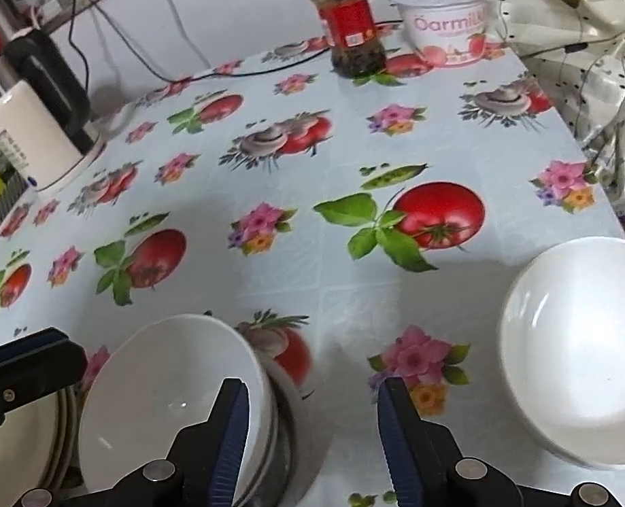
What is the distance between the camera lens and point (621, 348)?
166mm

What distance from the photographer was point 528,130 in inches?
12.51

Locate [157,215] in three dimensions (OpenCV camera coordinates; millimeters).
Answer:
(-156, -40, 401)

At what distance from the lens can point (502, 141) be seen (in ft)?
1.05

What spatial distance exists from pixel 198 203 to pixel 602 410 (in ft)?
1.20

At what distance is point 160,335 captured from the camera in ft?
0.68

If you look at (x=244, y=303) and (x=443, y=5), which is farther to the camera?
(x=443, y=5)

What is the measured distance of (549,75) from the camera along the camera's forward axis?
482mm

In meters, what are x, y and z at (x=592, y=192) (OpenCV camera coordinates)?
(0.200, -0.047, 0.250)

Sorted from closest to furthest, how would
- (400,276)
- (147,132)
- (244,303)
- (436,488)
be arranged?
(436,488), (400,276), (244,303), (147,132)

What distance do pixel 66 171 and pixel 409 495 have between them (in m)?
0.63

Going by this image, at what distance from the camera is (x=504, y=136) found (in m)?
0.32

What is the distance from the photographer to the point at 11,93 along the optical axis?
0.44 m

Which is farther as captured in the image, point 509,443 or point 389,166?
point 389,166

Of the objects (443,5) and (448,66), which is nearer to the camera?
(443,5)

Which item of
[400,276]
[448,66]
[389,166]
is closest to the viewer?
[400,276]

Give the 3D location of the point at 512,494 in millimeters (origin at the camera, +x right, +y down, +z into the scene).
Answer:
(38, 44, 62)

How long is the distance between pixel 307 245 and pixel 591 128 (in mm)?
417

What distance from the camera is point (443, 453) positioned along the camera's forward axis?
0.259 feet

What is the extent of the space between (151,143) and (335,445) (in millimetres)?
465

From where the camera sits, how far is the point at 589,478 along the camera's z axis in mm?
152

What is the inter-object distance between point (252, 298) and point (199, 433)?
0.674 ft

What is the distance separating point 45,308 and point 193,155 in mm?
237
